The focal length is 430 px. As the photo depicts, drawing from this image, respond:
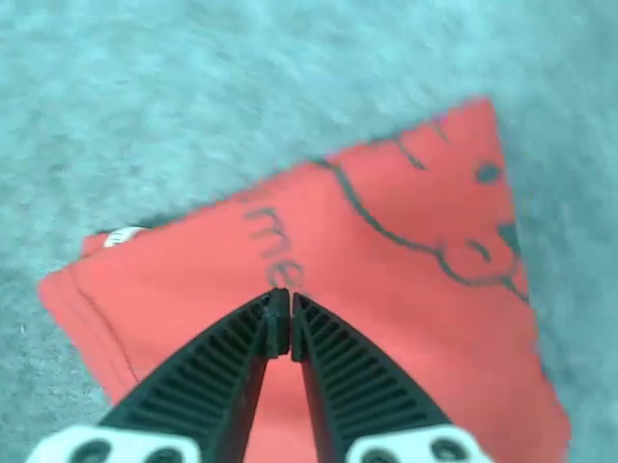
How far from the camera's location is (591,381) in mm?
201

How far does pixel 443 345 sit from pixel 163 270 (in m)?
0.119

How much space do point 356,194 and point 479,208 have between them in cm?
4.9

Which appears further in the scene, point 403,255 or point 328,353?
point 403,255

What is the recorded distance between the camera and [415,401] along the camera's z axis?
3.42 inches

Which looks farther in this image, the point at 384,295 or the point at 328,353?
the point at 384,295

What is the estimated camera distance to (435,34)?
0.520 ft

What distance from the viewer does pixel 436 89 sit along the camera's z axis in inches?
6.45

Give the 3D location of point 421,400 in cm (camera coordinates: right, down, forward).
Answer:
(2.1, 3.4, 8.7)

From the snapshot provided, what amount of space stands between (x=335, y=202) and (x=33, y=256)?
125 mm

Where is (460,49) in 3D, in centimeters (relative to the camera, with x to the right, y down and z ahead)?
(5.2, -6.7, 16.0)

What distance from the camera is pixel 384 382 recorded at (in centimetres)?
9.3

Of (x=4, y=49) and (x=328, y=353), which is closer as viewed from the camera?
(x=328, y=353)

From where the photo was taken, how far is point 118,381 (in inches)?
7.51

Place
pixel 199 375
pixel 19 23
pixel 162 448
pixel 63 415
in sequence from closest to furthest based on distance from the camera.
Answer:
pixel 162 448 → pixel 199 375 → pixel 19 23 → pixel 63 415

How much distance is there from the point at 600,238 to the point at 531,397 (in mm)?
75

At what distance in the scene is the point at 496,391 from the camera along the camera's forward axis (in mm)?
190

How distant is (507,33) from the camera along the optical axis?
0.522ft

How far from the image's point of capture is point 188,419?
0.082 metres

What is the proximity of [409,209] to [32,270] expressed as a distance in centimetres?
15.6

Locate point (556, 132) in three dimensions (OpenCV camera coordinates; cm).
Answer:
(9.2, -3.9, 16.9)

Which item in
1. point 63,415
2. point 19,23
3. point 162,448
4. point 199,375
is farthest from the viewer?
point 63,415

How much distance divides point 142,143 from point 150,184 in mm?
16
